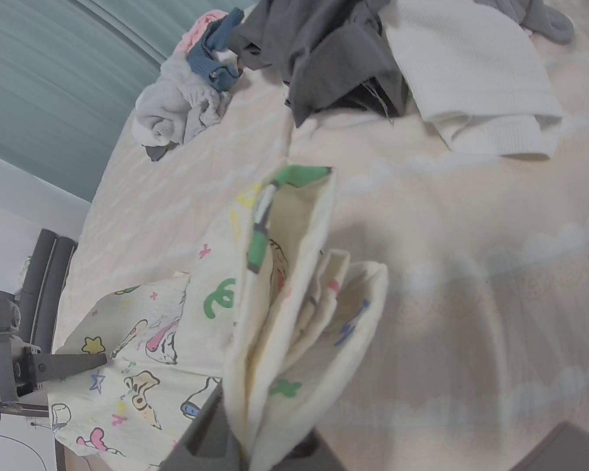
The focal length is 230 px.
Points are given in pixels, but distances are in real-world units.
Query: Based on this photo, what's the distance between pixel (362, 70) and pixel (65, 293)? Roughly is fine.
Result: The Euclidean distance from pixel (362, 70) to pixel (65, 293) measures 868 millimetres.
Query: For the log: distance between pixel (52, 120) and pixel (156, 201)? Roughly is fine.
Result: As the crow flies, pixel (52, 120) to pixel (156, 201) is 1834 millimetres.
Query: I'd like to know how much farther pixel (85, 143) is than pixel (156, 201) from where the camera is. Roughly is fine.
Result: Along the optical axis, pixel (85, 143) is offset behind pixel (156, 201) by 935 millimetres.
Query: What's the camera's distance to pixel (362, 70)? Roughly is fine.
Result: In this image, the depth of pixel (362, 70) is roughly 136 millimetres.
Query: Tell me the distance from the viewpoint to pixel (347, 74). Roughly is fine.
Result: As far as I can tell, pixel (347, 74) is 151 millimetres from the camera.
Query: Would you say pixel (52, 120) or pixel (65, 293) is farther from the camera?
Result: Of pixel (52, 120) and pixel (65, 293), the one farther from the camera is pixel (52, 120).
